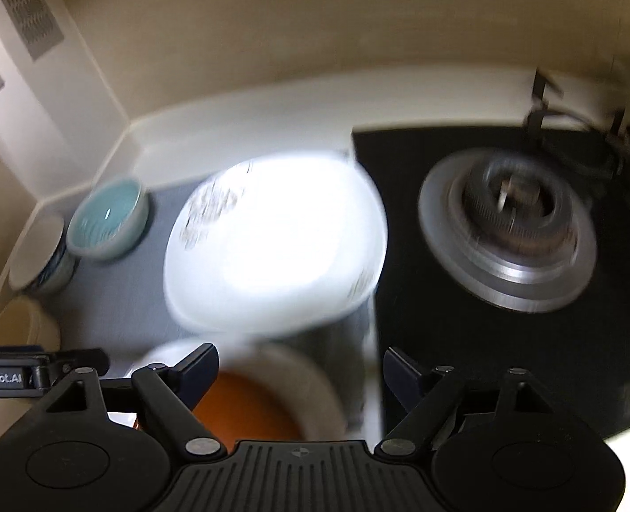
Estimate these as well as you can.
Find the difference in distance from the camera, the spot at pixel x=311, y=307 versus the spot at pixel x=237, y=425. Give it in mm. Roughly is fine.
Seen from the camera, the spot at pixel x=311, y=307 lies further off than the spot at pixel x=237, y=425 by about 49 mm.
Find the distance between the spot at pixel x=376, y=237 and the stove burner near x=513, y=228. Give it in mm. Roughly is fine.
A straight line from the spot at pixel x=376, y=237 to the stove burner near x=513, y=228 would be 121 mm long.
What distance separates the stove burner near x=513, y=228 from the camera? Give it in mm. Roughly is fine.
The stove burner near x=513, y=228 lies at roughly 242 mm from the camera.
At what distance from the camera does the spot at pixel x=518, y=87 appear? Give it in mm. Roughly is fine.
From the viewpoint of this photo, the spot at pixel x=518, y=87 is 400 mm away.
